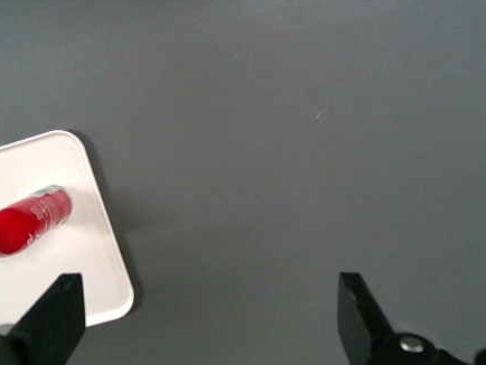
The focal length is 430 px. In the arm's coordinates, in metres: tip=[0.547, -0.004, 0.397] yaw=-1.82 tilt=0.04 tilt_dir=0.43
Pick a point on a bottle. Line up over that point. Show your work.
Bottle: pixel (10, 230)
Where the gripper would land: (235, 142)
Error right in the image ≈ -0.236 m
Error up in the image ≈ -0.074 m
Image right, in the arm's axes = (cos(yaw), sin(yaw)) = (cos(-1.82), sin(-1.82)) = (-0.247, -0.969)
Image up, in the arm's axes = (-sin(yaw), cos(yaw)) = (0.969, -0.247)
Move = error right × image right + error up × image up = -0.236 × (-0.247, -0.969) + (-0.074) × (0.969, -0.247) = (-0.013, 0.247) m
Goal = tip + move = (0.547, -0.004) + (-0.013, 0.247) = (0.534, 0.243) m
Length of the move = √((-0.013)² + 0.247²) = 0.247 m
Already lined up (within 0.02 m)? 0.247 ≥ 0.02, so no
